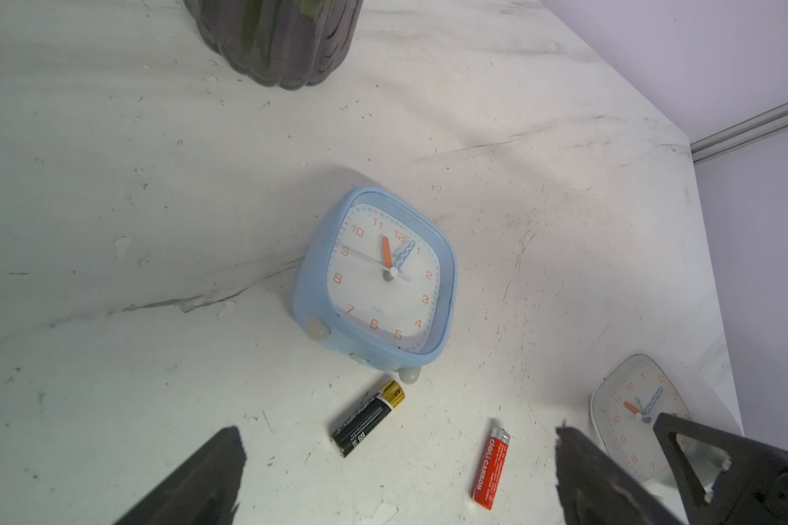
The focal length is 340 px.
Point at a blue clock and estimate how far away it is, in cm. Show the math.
Pixel: (375, 295)
Edge pixels: (350, 357), (414, 210)
Apparent size = √((414 − 350)² + (357 − 210)²) = 160 px
Physical size ≈ 9.4 cm
Depth = focal length × physical size / apparent size = 340 × 9.4 / 160 = 20.0 cm
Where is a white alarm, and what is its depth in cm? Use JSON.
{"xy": [622, 408], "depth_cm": 27.6}
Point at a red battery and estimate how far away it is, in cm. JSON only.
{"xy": [495, 452], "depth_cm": 24.2}
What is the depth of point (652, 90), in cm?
58.4
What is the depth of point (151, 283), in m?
0.170
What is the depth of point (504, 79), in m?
0.371
